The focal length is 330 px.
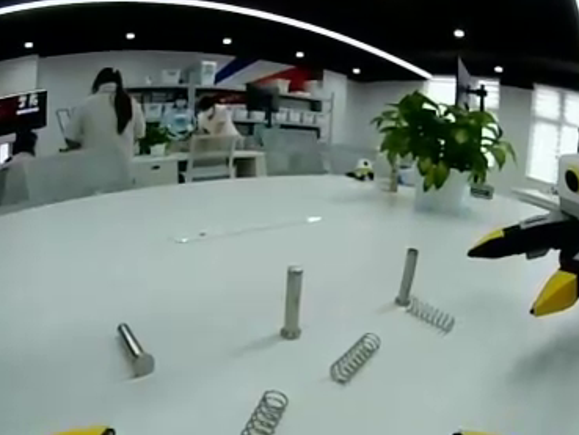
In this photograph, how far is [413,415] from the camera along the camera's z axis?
0.170m

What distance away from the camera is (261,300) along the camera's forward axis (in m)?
0.315

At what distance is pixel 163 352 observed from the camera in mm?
222

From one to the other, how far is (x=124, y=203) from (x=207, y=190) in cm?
24.5

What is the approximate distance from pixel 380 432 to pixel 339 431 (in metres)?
0.025

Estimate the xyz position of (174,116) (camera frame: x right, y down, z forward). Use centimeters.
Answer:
(-185.7, -171.9, 511.2)

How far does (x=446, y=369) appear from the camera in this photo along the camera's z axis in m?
0.214

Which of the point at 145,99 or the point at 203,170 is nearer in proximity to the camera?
the point at 203,170

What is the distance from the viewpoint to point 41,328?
23.1 cm

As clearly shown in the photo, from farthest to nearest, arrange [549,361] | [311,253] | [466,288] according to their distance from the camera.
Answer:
[311,253] > [466,288] > [549,361]

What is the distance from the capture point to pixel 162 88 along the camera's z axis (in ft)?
16.365

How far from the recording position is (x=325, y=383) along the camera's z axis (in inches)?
7.87

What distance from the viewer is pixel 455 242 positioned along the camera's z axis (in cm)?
56.3

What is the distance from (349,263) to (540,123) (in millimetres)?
5642

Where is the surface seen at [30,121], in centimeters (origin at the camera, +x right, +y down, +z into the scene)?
(-232.6, -102.0, 227.9)

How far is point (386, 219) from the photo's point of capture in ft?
2.297

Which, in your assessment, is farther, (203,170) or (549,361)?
(203,170)

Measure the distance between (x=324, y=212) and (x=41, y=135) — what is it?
5.416m

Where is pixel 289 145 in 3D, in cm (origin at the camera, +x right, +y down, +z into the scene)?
(-0.1, -51.1, 230.7)

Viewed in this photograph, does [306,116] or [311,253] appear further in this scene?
[306,116]

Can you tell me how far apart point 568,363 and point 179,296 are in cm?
39.6

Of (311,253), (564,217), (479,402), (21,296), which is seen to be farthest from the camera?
(311,253)

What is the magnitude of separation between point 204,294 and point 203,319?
4.9 centimetres
